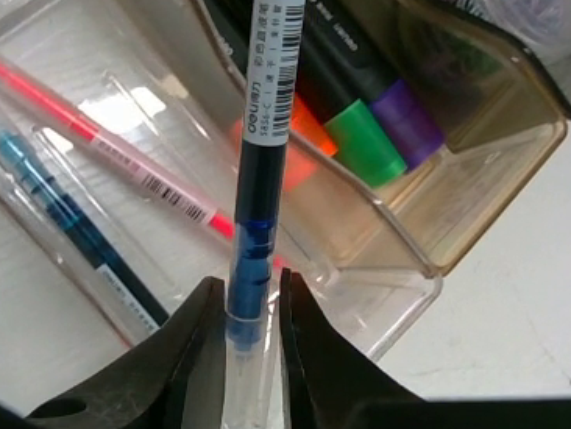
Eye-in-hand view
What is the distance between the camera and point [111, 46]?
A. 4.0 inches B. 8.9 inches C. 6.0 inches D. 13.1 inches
B. 8.9 inches

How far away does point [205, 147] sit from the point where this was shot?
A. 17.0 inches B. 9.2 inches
B. 9.2 inches

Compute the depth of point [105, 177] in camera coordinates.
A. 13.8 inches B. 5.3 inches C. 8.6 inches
C. 8.6 inches

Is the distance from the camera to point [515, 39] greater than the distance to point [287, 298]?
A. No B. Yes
B. Yes

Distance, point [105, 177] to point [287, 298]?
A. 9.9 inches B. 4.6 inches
B. 4.6 inches

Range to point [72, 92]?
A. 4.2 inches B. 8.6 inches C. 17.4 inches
B. 8.6 inches

